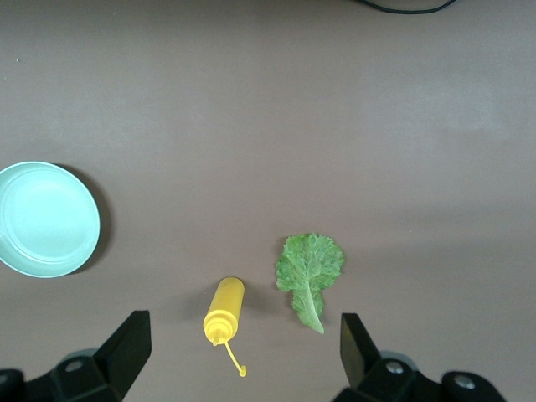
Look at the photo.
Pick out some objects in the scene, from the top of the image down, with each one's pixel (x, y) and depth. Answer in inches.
- turquoise plate: [49, 225], 22.0 in
- green lettuce leaf: [308, 264], 21.7 in
- yellow squeeze bottle: [220, 322], 16.9 in

